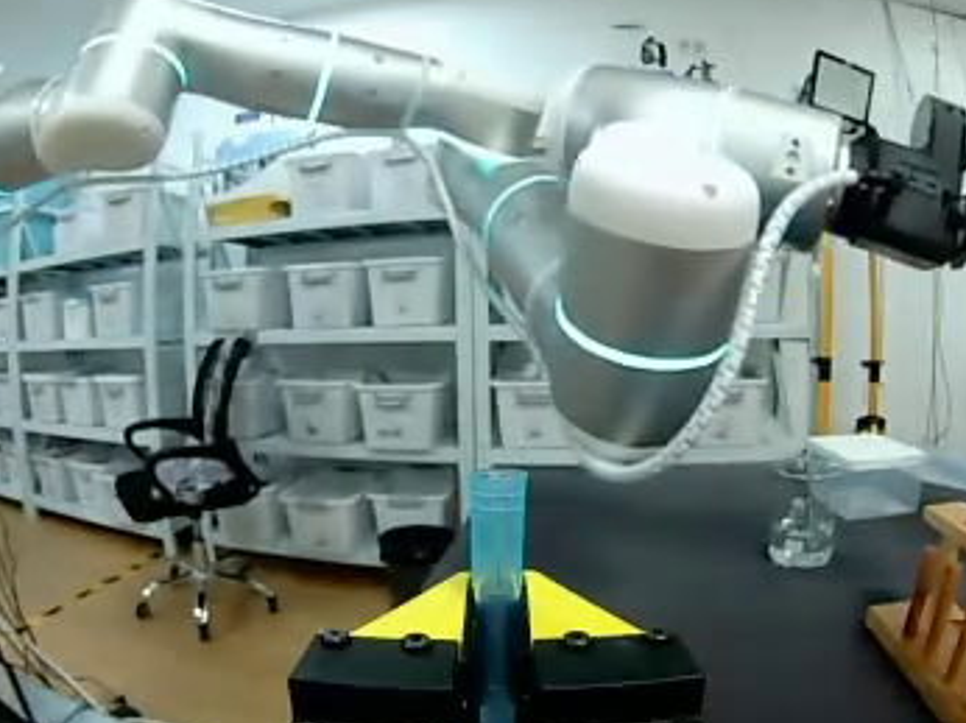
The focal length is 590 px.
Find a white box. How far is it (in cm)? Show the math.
Position in the image: (411, 286)
Endpoints: (369, 291), (450, 291)
Apparent span = 450 − 369 = 81 px
Actual span ≈ 29.0 cm
Distance = focal length × actual span ÷ apparent span = 590 × 29.0 ÷ 81 = 211.2 cm
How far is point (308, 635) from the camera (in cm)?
167.5
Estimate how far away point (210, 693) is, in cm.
128.3
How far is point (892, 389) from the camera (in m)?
2.177
